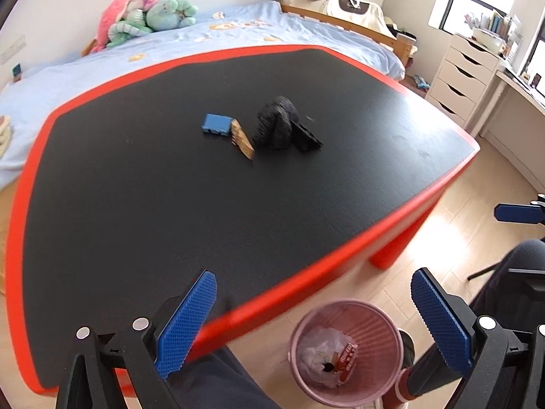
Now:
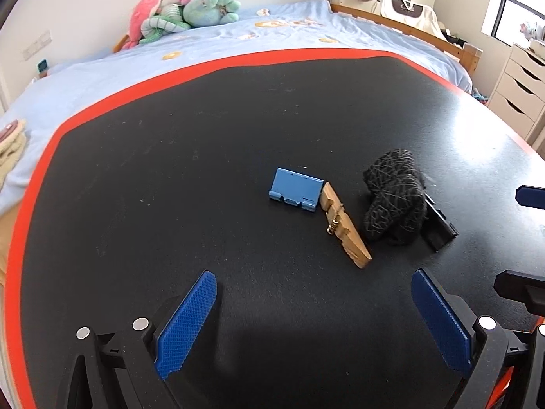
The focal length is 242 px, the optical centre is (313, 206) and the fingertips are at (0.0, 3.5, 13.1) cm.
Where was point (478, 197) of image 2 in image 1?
[358, 130]
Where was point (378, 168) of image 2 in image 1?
[263, 107]
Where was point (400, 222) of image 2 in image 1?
[272, 132]
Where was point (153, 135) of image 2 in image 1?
[129, 110]
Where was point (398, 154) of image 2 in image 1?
[276, 97]
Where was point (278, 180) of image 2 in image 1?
[207, 121]
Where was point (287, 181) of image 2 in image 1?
[212, 120]
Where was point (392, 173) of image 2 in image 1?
[270, 108]
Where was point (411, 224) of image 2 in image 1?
[279, 132]
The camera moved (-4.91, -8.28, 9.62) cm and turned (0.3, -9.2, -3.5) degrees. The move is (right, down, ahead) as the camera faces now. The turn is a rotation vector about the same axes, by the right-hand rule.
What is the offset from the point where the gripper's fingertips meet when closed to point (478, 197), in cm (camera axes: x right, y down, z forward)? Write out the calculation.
In image 1: (358, 130)
Lens distortion: too large to triangulate
Estimated depth ≈ 18.3 cm
Right of the camera ≈ 15.0 cm
Down from the camera ≈ -0.8 cm
Offset = (right, down, depth) − fingertips = (15.0, -0.8, 18.3) − (0.0, 3.5, 13.1) = (15.0, -4.3, 5.2) cm
Between the fingers? no
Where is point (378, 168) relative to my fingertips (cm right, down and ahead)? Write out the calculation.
In image 1: (263, 107)
Lens distortion: too large to triangulate
Estimated depth ≈ 15.4 cm
Right of the camera ≈ 4.3 cm
Down from the camera ≈ -2.5 cm
Offset = (right, down, depth) − fingertips = (4.3, -2.5, 15.4) − (0.0, 3.5, 13.1) = (4.3, -6.0, 2.3) cm
Between the fingers? no
